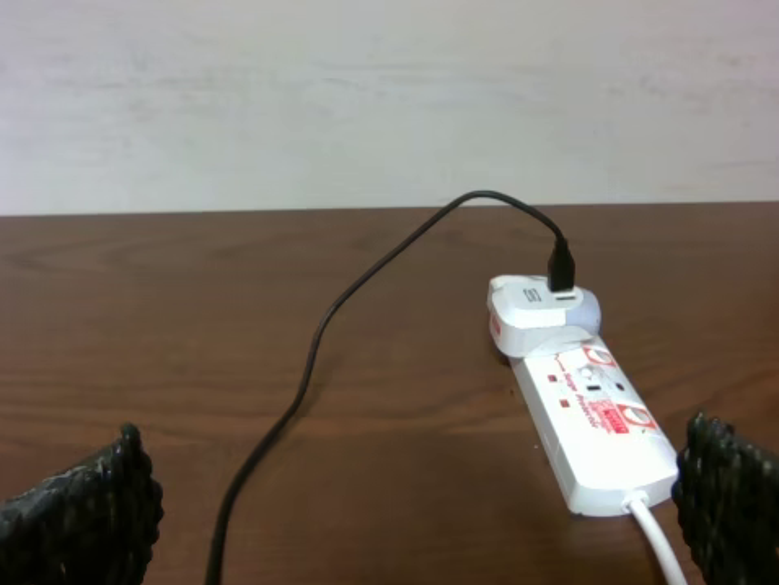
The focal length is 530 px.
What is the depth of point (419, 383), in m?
0.358
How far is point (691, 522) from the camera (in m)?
0.086
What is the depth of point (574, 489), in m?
0.265
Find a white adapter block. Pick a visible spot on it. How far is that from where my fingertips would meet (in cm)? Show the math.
Where the fingertips would meet: at (404, 485), depth ≈ 9.5 cm
White adapter block: at (608, 447), depth ≈ 27.5 cm
Forward = object depth - fingertip depth = 27.5 - 9.5 = 18.0 cm
Right of the fingertips ≈ 10.6 cm
Down from the fingertips ≈ 4.7 cm
Total distance = √(forward² + right² + down²) = √(18.0² + 10.6² + 4.7²) = 21.4 cm
